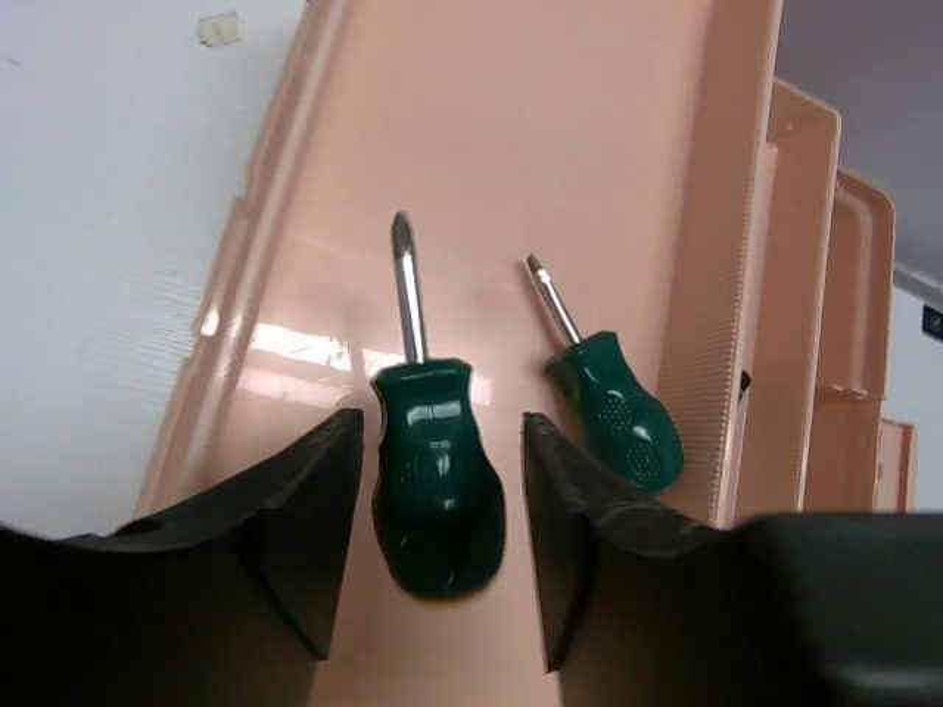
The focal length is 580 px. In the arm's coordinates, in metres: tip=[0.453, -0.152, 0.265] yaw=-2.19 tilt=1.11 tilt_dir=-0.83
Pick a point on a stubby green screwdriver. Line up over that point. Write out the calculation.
Stubby green screwdriver: at (435, 477)
Where the gripper would land: (439, 424)
Gap right in the image ≈ -0.003 m
Gap up in the image ≈ -0.013 m
Image right, in the arm's axes = (cos(yaw), sin(yaw)) = (cos(-2.19), sin(-2.19)) = (-0.580, -0.814)
Image up, in the arm's axes = (-sin(yaw), cos(yaw)) = (0.814, -0.580)
Move = gap right * image right + gap up * image up = -0.003 * (-0.580, -0.814) + (-0.013) * (0.814, -0.580) = (-0.009, 0.010) m
Goal = tip + move = (0.453, -0.152) + (-0.009, 0.010) = (0.444, -0.142) m
Length of the move = sqrt((-0.009)^2 + 0.010^2) = 0.013 m
Lined up to begin with (within 0.02 m)? 0.013 < 0.02, so yes
